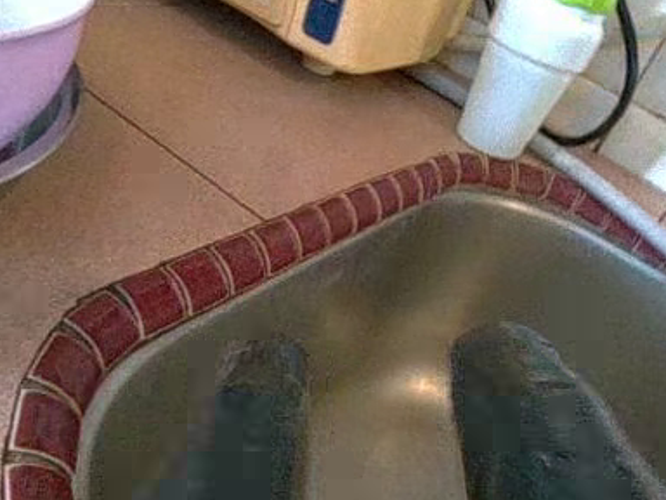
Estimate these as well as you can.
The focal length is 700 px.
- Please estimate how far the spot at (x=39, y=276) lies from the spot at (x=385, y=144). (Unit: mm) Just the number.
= 200
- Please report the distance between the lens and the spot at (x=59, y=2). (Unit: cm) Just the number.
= 21.4
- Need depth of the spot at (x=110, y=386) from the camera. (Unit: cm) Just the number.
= 18.4
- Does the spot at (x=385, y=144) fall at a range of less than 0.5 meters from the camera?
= yes
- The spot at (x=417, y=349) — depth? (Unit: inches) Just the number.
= 15.6
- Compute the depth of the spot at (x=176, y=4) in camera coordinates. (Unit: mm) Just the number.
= 408
